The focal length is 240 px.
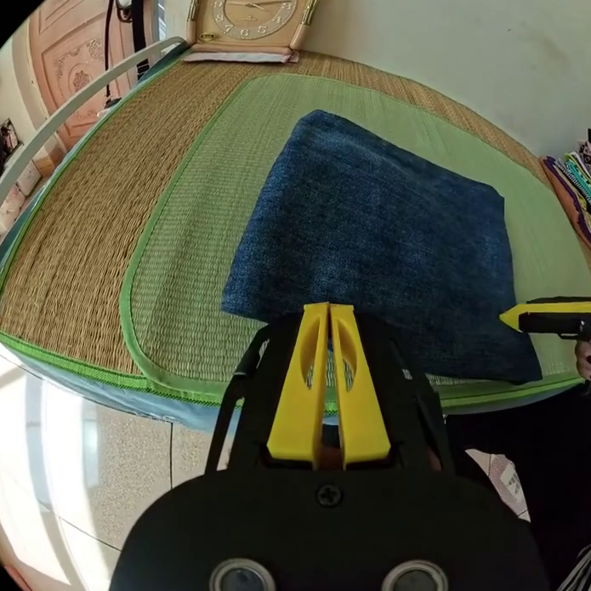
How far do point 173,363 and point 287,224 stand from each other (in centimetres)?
20.9

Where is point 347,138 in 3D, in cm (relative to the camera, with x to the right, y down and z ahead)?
(6.5, -22.0, 28.9)

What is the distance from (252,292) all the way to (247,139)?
0.402m

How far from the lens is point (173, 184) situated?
37.9 cm

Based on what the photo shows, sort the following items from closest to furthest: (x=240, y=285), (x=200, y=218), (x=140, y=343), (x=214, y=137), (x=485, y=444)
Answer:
(x=240, y=285)
(x=140, y=343)
(x=200, y=218)
(x=214, y=137)
(x=485, y=444)

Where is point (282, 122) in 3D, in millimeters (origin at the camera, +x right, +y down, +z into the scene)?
(-42, -407, 488)

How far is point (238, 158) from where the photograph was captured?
421 millimetres

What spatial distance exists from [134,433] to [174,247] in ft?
3.101

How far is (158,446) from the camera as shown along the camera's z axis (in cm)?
78.8

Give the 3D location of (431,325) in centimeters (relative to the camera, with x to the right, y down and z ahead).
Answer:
(16.4, 3.4, 25.7)

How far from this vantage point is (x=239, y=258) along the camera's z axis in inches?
8.87

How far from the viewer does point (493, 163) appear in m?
0.599

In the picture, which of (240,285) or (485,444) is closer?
(240,285)

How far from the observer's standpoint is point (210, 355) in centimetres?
28.0

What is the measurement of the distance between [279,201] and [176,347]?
0.208 m

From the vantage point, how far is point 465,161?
55.6cm

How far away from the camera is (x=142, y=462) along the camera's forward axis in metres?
0.751

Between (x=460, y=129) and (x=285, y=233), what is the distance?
94.4 cm

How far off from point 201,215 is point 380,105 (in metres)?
0.669

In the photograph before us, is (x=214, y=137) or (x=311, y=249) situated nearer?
(x=311, y=249)

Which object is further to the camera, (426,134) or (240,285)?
(426,134)

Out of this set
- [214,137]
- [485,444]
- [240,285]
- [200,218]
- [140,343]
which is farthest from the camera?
[485,444]

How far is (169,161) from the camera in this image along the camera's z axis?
1.339 ft
